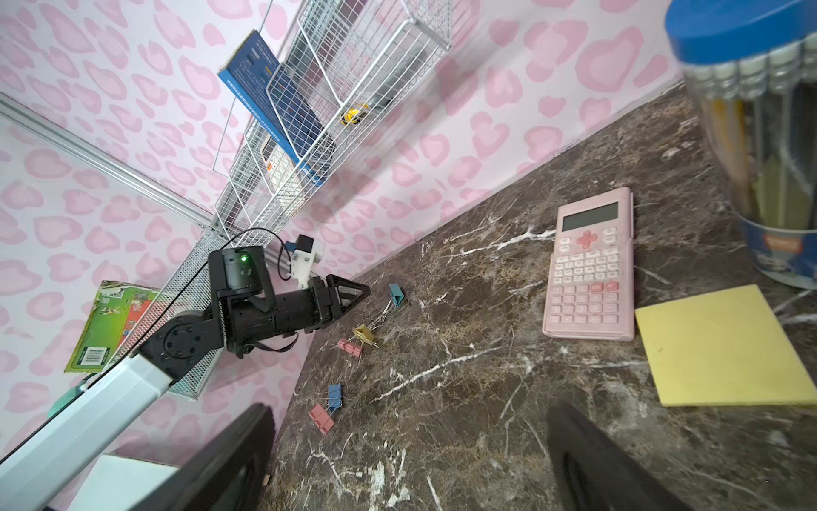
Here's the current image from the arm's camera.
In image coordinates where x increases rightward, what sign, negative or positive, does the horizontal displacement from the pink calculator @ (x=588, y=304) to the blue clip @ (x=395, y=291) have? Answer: negative
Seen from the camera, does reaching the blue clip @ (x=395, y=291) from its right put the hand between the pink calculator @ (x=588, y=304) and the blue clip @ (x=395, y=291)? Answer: yes
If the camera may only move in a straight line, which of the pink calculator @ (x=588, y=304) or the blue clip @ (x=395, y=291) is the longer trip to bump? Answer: the blue clip
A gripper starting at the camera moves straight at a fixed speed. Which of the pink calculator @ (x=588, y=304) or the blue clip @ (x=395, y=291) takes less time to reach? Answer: the pink calculator
